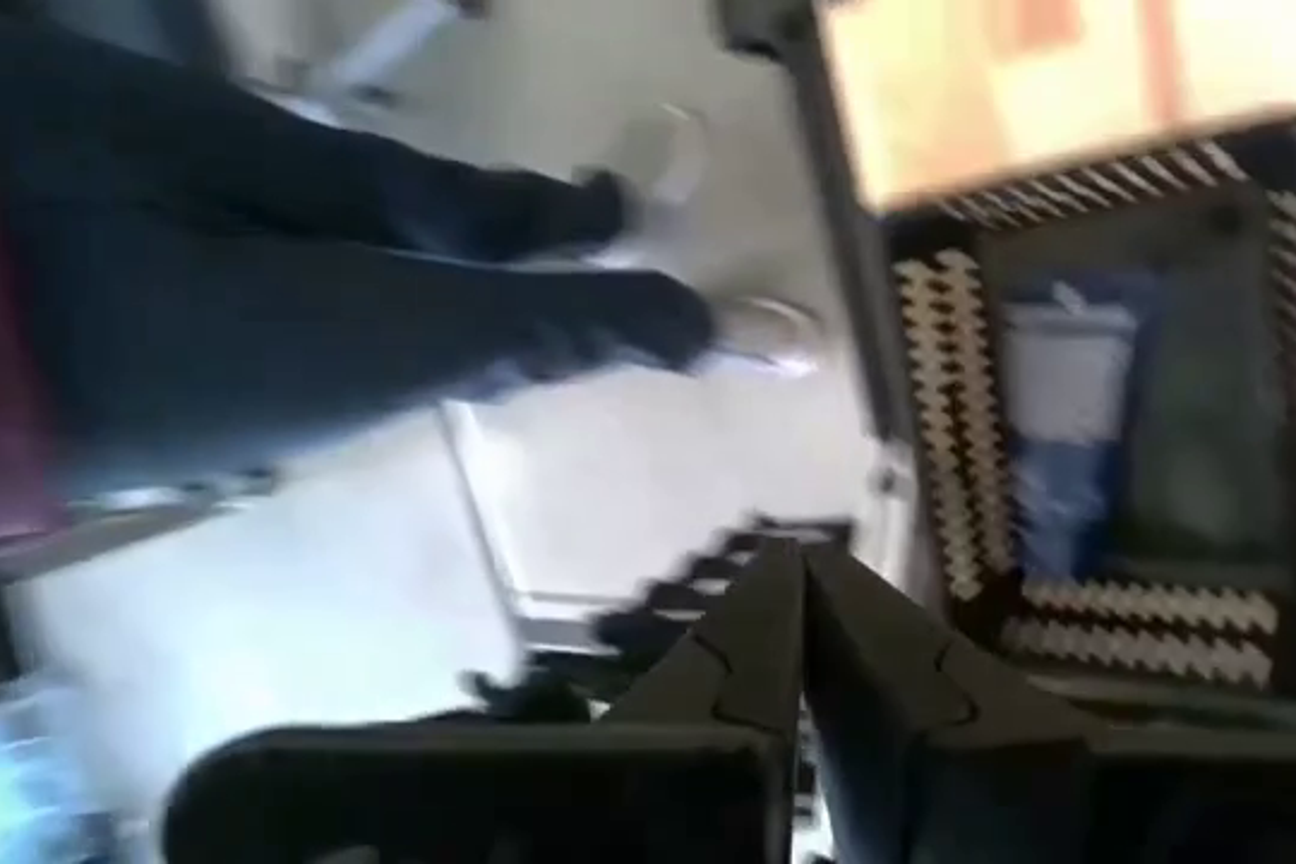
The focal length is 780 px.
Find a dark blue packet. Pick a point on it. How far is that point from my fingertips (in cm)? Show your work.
Where the fingertips would meet: at (801, 568), depth ≈ 10.9 cm
Dark blue packet: at (1078, 313), depth ≈ 24.7 cm
Forward = object depth − fingertip depth = 24.7 − 10.9 = 13.8 cm
Right of the fingertips ≈ 10.2 cm
Down from the fingertips ≈ -5.8 cm
Distance = √(forward² + right² + down²) = √(13.8² + 10.2² + (-5.8)²) = 18.1 cm
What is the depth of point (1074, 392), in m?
0.249
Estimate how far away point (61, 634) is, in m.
2.955
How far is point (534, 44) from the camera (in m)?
1.398
